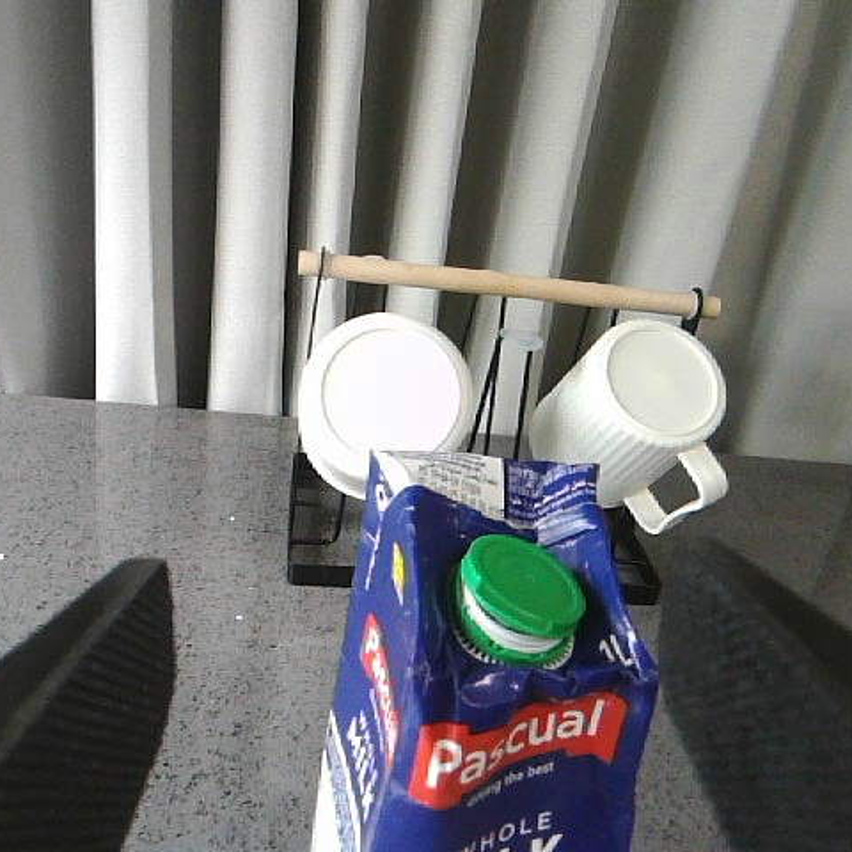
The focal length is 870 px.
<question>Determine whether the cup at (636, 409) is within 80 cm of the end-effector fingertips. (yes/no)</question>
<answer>Yes.</answer>
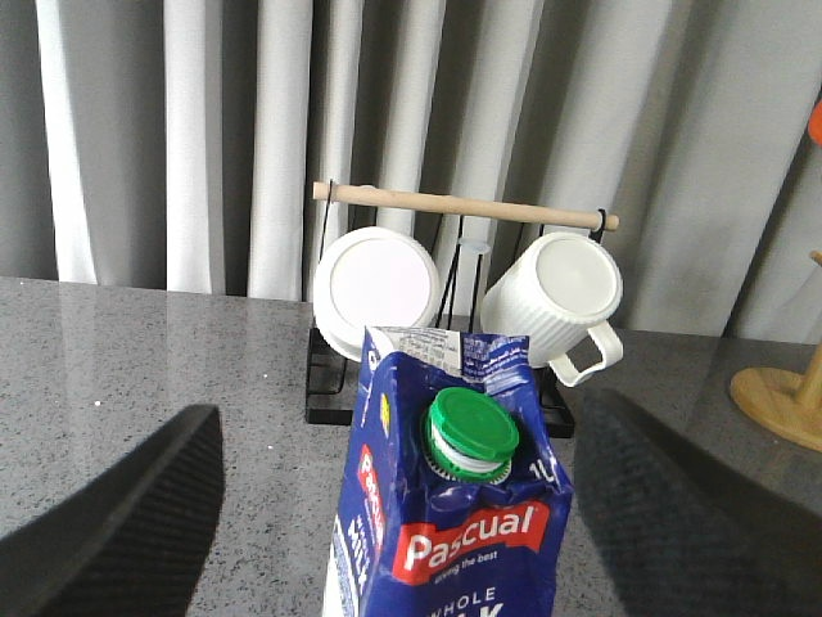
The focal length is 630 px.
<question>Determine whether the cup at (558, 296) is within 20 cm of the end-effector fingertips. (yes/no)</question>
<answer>No.</answer>
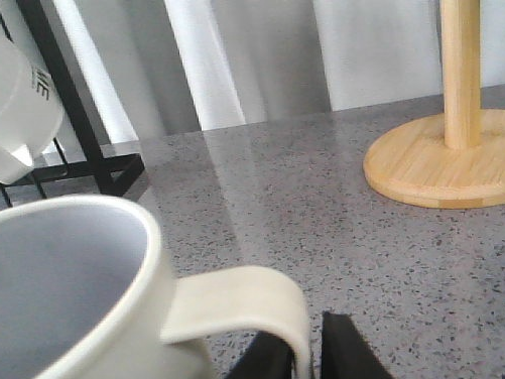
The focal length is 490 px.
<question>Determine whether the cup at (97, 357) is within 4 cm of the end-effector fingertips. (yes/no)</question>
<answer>No.</answer>
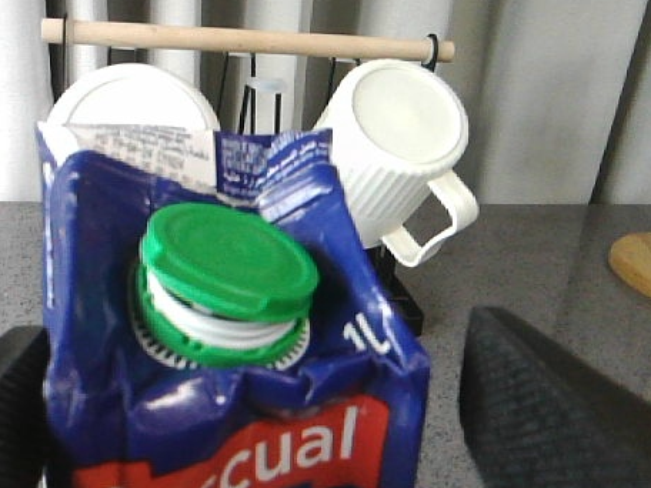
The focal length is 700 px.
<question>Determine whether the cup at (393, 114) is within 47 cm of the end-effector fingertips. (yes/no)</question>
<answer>Yes.</answer>
